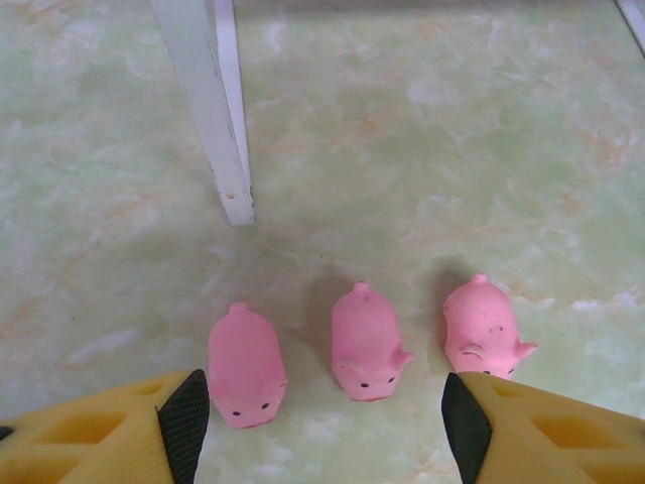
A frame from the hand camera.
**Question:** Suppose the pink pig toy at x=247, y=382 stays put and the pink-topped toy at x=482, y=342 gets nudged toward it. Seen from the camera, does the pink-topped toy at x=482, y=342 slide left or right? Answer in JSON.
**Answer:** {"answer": "left"}

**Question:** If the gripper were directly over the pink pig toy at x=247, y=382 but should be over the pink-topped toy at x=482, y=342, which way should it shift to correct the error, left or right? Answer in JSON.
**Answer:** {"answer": "right"}

